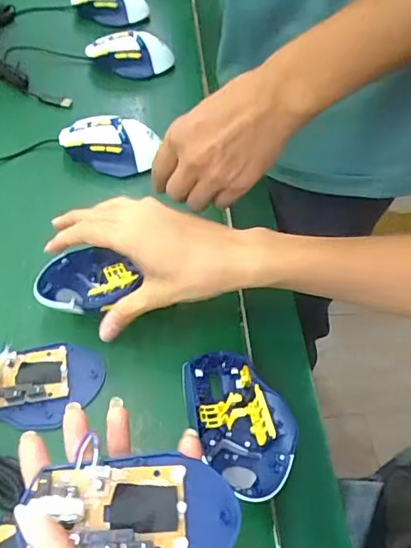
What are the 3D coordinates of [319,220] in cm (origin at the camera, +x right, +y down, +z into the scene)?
(13.2, -6.2, 56.9)

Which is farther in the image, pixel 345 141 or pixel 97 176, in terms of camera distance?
pixel 97 176

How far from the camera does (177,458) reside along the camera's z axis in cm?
27.1

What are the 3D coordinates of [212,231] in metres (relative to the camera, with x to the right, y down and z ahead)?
(0.005, -0.032, 0.371)

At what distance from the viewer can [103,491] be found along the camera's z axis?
0.828 ft

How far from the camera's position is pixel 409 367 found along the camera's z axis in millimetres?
1216

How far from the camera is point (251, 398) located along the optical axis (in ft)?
1.266

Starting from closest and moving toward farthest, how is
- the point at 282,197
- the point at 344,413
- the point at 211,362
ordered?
1. the point at 211,362
2. the point at 282,197
3. the point at 344,413

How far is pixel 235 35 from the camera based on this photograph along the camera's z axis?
649 millimetres

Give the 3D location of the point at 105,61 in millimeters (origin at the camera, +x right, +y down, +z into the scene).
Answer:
(-136, -289, 678)

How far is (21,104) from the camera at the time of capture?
0.652m

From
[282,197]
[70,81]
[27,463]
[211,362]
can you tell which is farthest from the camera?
[70,81]

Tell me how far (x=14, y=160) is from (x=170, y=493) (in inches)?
17.46

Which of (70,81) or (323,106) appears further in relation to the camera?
(70,81)

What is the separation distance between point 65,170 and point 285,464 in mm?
401

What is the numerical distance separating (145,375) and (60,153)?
0.293 metres

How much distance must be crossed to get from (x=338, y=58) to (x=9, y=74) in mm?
483

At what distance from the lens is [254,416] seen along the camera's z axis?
0.381 meters

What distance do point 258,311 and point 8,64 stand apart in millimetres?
496

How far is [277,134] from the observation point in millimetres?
388

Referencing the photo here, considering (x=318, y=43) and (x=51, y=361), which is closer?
(x=318, y=43)

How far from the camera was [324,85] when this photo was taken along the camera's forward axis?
1.202 feet

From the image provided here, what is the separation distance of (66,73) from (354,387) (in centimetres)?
98.4
